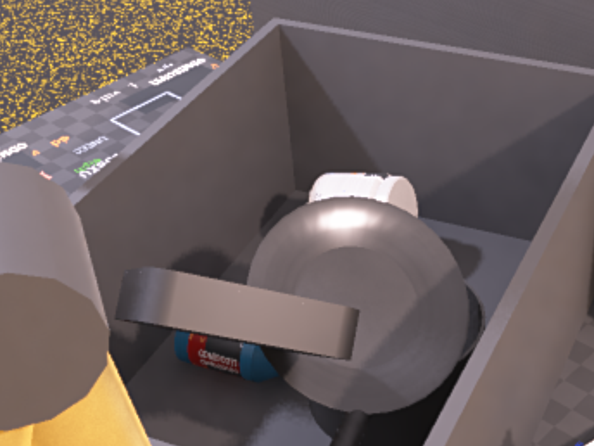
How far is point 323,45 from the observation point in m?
1.184

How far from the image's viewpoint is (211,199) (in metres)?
1.141

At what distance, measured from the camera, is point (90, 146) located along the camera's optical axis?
57.04 inches

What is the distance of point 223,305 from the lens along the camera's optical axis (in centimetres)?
73.8

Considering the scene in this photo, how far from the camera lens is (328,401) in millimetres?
864

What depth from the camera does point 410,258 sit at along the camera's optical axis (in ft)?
3.082

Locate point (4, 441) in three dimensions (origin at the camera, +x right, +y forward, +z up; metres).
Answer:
(-0.096, 0.361, -0.072)

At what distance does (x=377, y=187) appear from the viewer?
1124mm

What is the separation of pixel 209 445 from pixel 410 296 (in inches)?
9.17

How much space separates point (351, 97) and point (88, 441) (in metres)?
0.861

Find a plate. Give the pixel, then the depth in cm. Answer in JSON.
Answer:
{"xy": [387, 293], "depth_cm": 92.7}

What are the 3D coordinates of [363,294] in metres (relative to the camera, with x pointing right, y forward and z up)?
(0.057, 0.922, -0.061)

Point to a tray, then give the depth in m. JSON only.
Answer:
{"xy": [237, 313], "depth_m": 0.741}

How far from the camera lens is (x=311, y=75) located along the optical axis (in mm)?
1213
